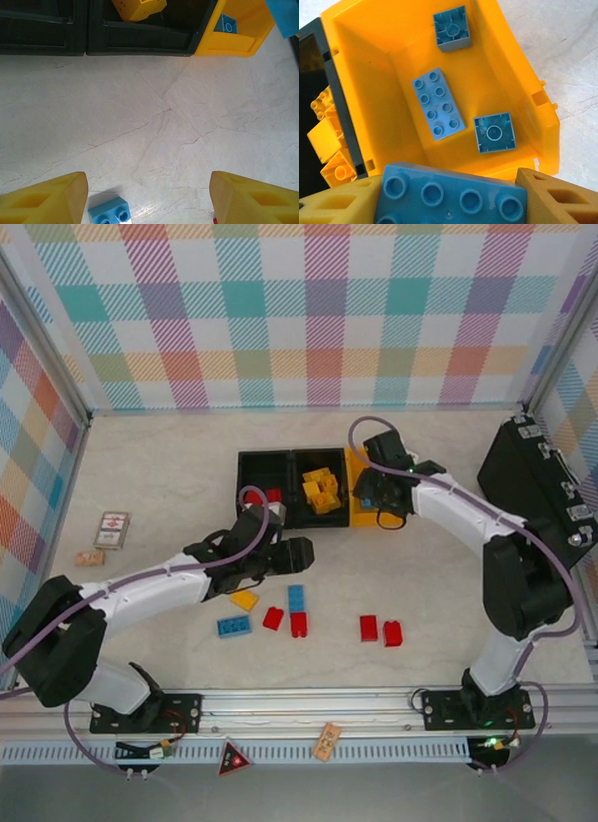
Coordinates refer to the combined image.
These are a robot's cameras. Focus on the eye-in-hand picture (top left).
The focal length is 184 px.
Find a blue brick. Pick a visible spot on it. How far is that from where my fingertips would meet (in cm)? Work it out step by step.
Where the fingertips would meet: at (148, 182), depth ~ 9.3 cm
Blue brick: at (110, 213), depth ~ 15.2 cm
Ahead = object depth - fingertip depth = 15.2 - 9.3 = 5.9 cm
Right of the fingertips ~ -3.2 cm
Down from the fingertips ~ 4.9 cm
Total distance = sqrt(ahead**2 + right**2 + down**2) = sqrt(5.9**2 + (-3.2)**2 + 4.9**2) = 8.3 cm
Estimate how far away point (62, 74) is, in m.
0.167
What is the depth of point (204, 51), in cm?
20.9
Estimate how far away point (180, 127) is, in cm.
22.3
